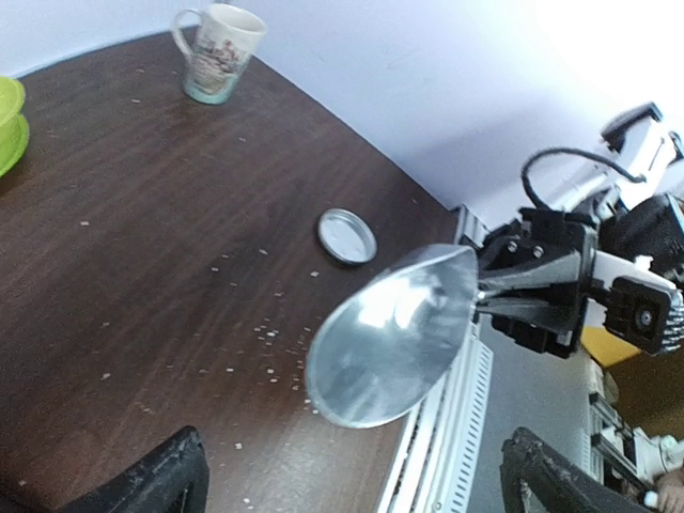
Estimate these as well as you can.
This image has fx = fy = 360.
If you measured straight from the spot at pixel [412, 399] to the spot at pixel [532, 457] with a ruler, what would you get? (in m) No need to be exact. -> 0.06
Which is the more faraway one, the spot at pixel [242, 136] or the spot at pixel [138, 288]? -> spot at pixel [242, 136]
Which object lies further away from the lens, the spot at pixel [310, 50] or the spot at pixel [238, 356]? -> spot at pixel [310, 50]
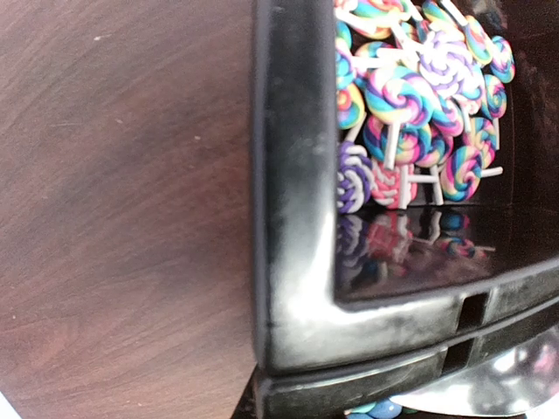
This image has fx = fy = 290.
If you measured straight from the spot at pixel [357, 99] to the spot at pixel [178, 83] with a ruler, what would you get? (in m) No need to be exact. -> 0.09
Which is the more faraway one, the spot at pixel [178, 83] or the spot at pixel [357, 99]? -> spot at pixel [178, 83]
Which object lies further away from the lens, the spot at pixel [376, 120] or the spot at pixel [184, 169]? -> spot at pixel [184, 169]
